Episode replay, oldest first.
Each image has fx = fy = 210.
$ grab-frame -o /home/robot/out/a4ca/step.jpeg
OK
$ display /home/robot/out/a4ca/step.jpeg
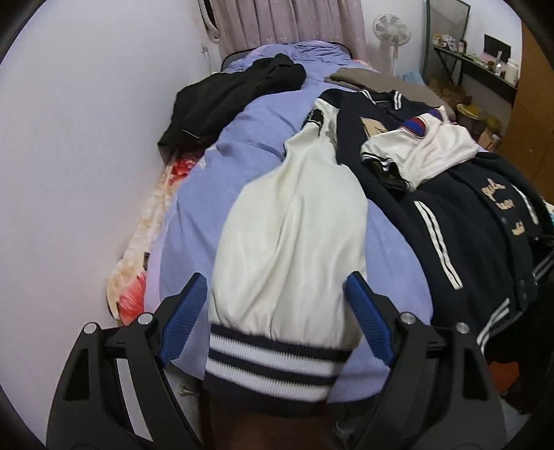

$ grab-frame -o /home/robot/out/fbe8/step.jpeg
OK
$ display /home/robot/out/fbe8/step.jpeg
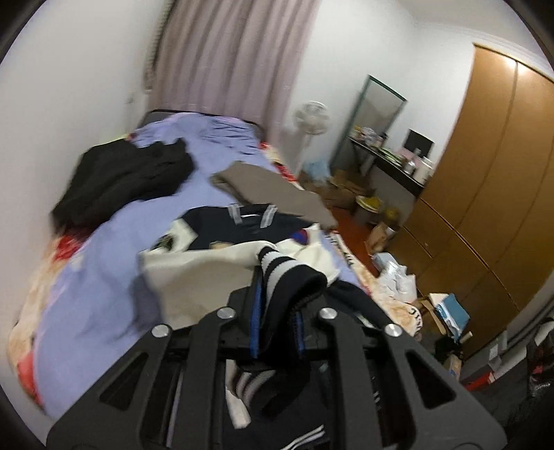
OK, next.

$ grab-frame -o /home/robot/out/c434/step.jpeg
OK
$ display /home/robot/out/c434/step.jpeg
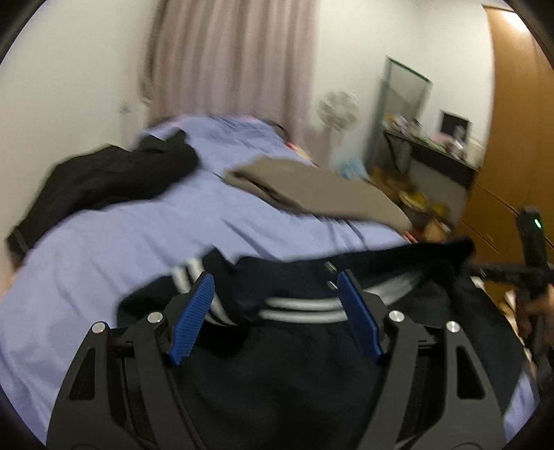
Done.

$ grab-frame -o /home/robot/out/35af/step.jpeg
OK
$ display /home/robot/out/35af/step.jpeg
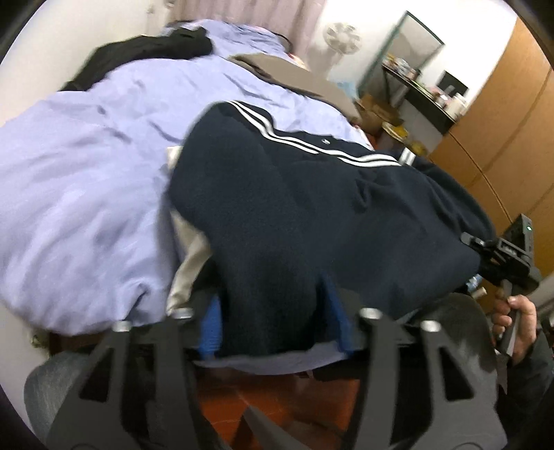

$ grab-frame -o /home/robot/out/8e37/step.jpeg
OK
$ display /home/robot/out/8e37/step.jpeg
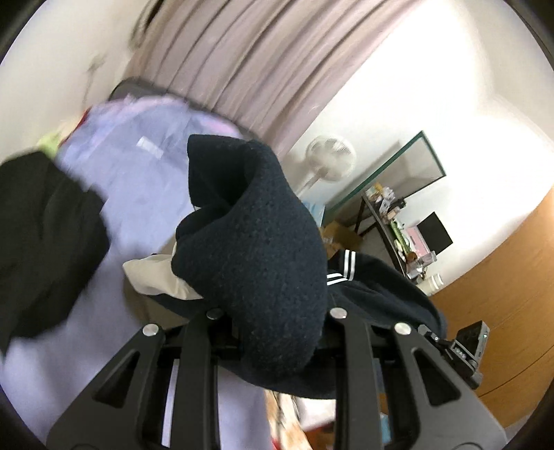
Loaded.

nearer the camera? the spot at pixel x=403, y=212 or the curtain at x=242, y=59 The curtain at x=242, y=59
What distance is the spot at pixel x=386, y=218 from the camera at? 151.7 cm
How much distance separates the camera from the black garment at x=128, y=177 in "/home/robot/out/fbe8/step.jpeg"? 55.3 cm
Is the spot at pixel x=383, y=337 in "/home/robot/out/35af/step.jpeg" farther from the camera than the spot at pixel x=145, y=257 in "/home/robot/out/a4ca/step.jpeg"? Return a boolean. False
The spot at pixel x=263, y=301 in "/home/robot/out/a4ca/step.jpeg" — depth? 12.3 cm
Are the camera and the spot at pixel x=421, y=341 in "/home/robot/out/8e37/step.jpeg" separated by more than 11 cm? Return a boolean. False
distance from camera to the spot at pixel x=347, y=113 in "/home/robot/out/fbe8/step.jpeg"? 190.3 cm
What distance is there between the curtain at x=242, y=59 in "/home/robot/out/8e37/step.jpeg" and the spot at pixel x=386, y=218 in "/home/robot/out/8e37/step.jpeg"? 149.4 cm
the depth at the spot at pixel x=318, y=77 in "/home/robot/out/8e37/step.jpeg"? 100.2 cm
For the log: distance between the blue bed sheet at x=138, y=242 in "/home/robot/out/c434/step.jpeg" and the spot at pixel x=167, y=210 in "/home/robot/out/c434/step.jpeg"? 9.8 cm
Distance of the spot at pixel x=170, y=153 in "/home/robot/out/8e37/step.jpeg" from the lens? 82.2 cm
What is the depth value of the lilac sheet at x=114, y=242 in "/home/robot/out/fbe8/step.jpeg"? 37.8 cm
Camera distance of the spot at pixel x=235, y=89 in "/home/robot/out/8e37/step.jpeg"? 104.6 cm
